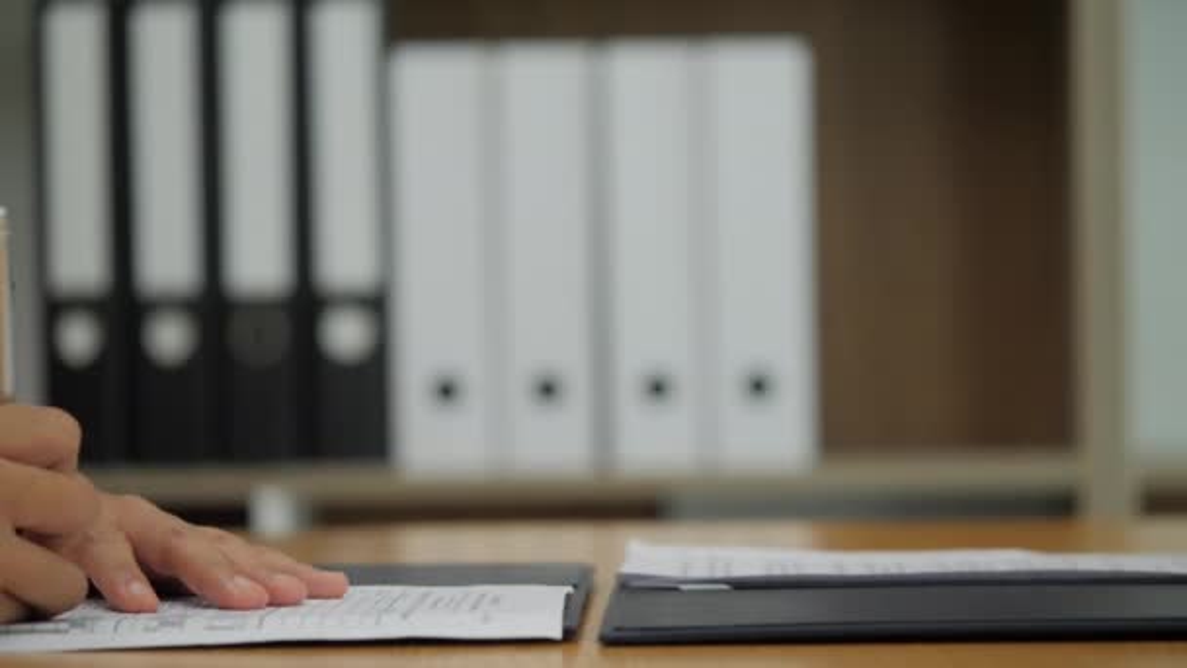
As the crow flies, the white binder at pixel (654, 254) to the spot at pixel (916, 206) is 0.38m.
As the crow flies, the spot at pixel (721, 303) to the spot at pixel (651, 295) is 0.05m.
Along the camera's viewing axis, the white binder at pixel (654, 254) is 1.76m out.
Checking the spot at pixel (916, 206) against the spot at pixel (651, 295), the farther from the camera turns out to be the spot at pixel (916, 206).
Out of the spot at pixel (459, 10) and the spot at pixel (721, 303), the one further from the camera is the spot at pixel (459, 10).
